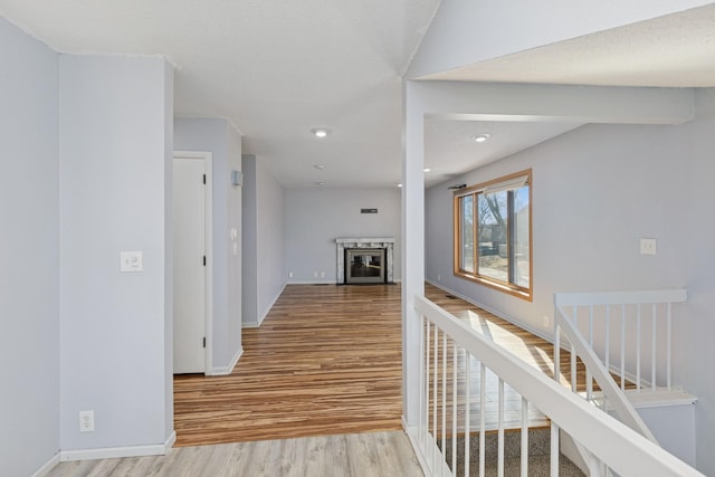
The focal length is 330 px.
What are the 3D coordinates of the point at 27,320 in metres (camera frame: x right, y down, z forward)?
(-1.65, 0.41, 1.63)

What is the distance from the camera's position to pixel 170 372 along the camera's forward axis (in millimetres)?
1977

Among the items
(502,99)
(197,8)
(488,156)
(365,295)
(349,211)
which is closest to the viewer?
(197,8)

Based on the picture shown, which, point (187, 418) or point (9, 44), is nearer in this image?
point (9, 44)

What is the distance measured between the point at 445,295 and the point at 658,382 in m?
3.72

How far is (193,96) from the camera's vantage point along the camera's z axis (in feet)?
8.00

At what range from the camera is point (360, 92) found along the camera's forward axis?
7.79ft

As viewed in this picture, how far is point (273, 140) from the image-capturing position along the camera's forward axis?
3596mm

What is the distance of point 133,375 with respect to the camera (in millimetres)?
1876

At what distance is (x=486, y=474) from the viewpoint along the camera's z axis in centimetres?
224

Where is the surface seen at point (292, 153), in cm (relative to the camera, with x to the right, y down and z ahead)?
(-84, -110, 421)

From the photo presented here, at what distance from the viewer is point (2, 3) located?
1.45 metres

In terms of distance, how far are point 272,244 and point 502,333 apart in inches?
148

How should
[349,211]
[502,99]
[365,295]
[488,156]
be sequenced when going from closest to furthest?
[502,99] → [488,156] → [365,295] → [349,211]

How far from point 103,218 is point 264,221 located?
2985 millimetres

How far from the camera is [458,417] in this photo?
7.49 ft

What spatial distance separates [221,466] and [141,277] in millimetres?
1150

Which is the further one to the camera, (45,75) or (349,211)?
(349,211)

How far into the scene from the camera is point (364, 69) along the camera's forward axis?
2.05 metres

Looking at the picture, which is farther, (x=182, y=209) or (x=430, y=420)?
(x=182, y=209)

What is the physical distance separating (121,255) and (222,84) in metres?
1.29

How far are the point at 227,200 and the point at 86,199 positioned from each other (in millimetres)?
1143

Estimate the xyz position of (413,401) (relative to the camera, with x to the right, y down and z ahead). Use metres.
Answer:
(0.35, 1.01, 2.03)
